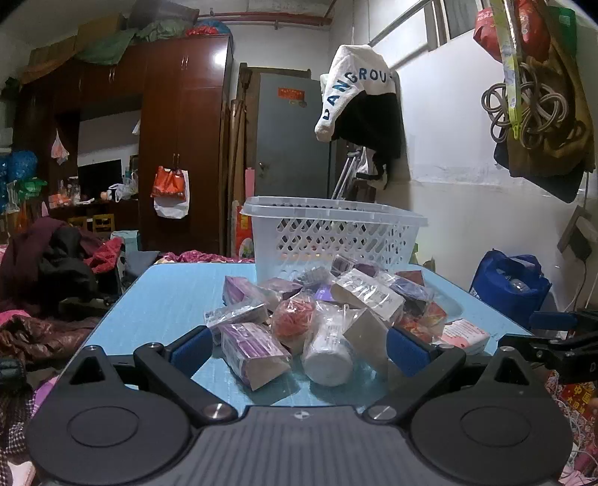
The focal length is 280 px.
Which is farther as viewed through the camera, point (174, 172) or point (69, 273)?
point (174, 172)

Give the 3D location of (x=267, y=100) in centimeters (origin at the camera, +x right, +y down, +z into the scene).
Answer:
(-31.0, -165.0, 240.2)

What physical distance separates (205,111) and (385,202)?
172.8 cm

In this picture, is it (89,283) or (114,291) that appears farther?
(114,291)

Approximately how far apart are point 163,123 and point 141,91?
17.31 inches

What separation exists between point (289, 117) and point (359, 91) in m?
1.529

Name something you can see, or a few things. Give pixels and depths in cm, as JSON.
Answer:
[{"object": "purple box", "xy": [254, 351], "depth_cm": 21.6}, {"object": "grey door", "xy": [292, 142], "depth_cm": 259.4}, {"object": "white lattice basket", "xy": [329, 232], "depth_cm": 38.3}, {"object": "white bottle", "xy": [329, 355], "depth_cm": 20.7}, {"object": "light blue table", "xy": [165, 299], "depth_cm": 35.5}, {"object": "dark wooden wardrobe", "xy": [179, 142], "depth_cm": 212.5}]

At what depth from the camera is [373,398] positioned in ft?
0.689

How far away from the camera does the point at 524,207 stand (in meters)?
0.625

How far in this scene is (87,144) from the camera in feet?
7.528

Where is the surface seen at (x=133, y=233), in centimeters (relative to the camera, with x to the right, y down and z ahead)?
(-149.1, -29.5, 218.4)

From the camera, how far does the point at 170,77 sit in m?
1.890

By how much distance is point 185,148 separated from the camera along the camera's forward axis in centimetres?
215.1

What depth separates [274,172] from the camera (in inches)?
104.67

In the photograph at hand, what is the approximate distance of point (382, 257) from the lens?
411 millimetres

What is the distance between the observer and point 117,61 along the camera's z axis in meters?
1.677

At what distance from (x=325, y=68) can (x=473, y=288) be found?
2.891m

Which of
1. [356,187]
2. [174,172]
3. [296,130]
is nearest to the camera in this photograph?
[356,187]
